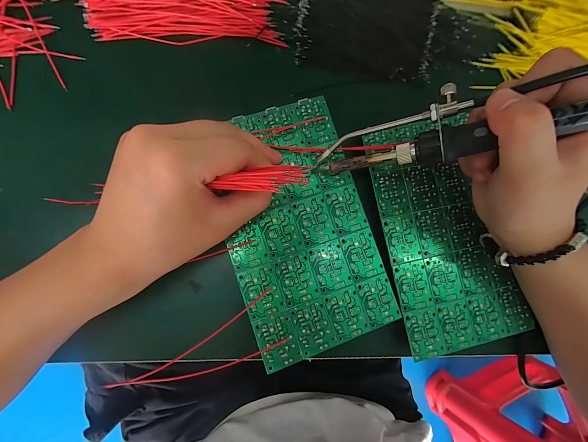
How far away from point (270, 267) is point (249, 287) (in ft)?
0.065

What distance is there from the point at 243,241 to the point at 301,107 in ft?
0.357

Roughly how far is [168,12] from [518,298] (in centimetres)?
34.3

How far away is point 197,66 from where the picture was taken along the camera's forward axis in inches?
8.66

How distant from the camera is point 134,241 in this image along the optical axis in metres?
0.136

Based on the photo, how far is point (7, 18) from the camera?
0.198 metres

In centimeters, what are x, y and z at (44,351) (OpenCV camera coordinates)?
(-14.3, 7.5, 15.7)

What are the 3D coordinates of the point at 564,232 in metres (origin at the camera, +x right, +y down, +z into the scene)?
(0.160, 0.007, 0.163)

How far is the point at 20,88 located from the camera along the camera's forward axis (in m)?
0.196

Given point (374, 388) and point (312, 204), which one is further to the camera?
point (374, 388)

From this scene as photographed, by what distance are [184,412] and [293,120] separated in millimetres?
331

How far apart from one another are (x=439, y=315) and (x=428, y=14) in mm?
238

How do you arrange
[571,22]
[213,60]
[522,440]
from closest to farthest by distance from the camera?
[213,60], [571,22], [522,440]

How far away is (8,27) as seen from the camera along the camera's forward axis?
198 millimetres

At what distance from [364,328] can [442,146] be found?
12.9 centimetres

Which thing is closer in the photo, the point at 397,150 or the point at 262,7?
the point at 397,150

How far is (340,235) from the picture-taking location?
0.659ft

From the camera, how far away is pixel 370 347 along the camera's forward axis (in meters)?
0.220

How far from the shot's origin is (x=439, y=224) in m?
0.211

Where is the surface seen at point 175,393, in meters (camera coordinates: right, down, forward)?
(-0.132, 0.191, 0.306)

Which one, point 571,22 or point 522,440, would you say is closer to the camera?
point 571,22

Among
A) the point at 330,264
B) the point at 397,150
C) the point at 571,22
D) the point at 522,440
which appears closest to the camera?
the point at 397,150

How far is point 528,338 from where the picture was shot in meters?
0.218
